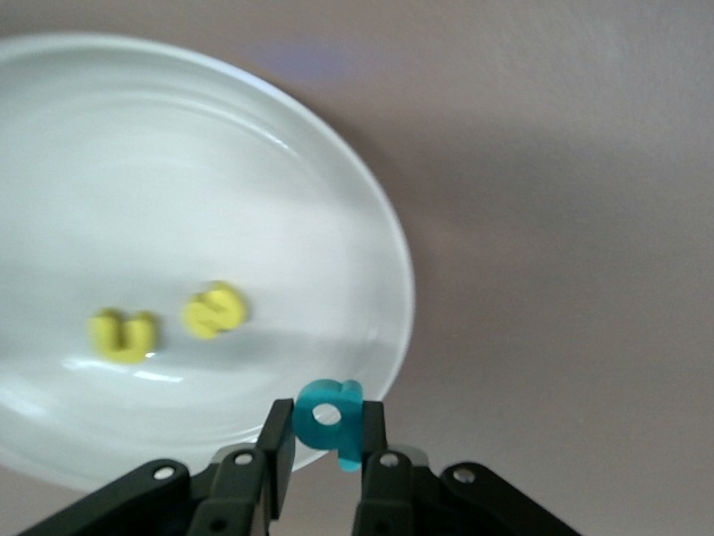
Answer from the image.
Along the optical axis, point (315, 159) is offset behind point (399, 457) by 4.3 centimetres.
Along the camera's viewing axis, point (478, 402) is 23.9 centimetres out.
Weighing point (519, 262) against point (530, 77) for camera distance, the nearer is point (530, 77).
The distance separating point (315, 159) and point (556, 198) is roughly 10.7 centimetres.
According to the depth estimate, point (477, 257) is 19.9 centimetres from the camera.
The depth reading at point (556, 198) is 19.0 centimetres.
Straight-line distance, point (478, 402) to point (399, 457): 13.4 centimetres.
